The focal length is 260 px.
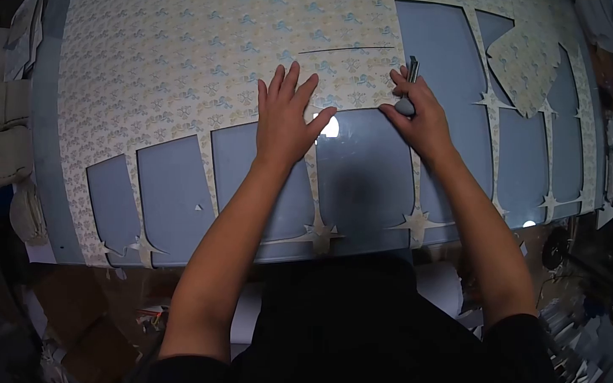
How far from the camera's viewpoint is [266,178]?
37.5cm

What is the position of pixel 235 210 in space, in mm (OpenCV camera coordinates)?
(-98, 25, 347)

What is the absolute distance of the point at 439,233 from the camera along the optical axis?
0.451 meters

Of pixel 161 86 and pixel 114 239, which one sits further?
pixel 114 239

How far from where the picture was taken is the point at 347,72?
1.340 ft

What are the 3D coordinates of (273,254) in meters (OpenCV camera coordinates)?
(-0.063, 0.119, 0.478)

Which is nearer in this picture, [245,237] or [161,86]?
[245,237]

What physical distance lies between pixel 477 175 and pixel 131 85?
72.9 centimetres

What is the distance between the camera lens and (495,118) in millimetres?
400

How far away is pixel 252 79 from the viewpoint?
1.374ft

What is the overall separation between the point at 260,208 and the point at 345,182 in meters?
0.160

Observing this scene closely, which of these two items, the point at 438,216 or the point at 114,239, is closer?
the point at 438,216

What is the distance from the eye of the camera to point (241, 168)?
0.466 m

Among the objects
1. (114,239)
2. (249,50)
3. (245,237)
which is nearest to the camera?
(245,237)

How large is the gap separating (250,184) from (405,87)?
0.908 ft

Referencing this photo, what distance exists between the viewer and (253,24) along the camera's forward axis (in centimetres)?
39.8

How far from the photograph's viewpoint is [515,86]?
38.3 centimetres

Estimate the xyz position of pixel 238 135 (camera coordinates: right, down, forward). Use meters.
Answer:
(-0.122, -0.103, 0.451)

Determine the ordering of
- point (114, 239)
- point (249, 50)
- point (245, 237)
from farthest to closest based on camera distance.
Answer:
point (114, 239) → point (249, 50) → point (245, 237)

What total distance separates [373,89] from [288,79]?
142mm

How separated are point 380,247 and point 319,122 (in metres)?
0.249

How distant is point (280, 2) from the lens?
385 millimetres

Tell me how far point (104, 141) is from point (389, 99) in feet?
1.947
